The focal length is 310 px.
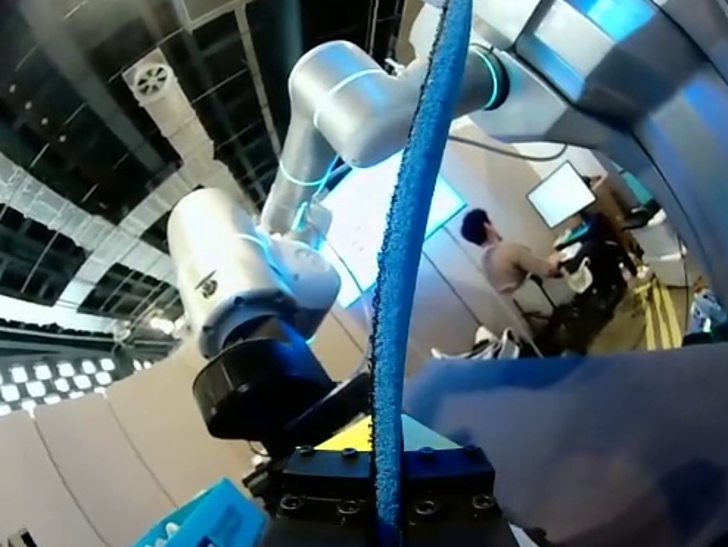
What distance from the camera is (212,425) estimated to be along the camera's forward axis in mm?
138

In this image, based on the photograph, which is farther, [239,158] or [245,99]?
[239,158]

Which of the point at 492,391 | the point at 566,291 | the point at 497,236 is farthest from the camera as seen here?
the point at 497,236

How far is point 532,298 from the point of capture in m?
1.83

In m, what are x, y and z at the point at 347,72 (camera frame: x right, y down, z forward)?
(-0.027, -0.257, 0.340)

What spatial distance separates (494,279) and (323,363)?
1.35 m

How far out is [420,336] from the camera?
2.13m

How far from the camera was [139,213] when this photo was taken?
3.95 meters

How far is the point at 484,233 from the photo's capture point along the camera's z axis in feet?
6.24

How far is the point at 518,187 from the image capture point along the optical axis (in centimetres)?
238.3

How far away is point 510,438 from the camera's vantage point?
0.30m

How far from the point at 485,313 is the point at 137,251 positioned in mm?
5484

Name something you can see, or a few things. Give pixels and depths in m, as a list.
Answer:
- insole (400, 291): 0.064 m

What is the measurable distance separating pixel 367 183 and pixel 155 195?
12.969ft

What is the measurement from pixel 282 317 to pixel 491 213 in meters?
2.39

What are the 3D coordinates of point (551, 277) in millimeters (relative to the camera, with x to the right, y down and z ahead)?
(1139, 9, 1655)

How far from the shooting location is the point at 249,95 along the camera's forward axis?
4.01 meters

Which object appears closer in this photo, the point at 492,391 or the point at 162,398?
the point at 492,391
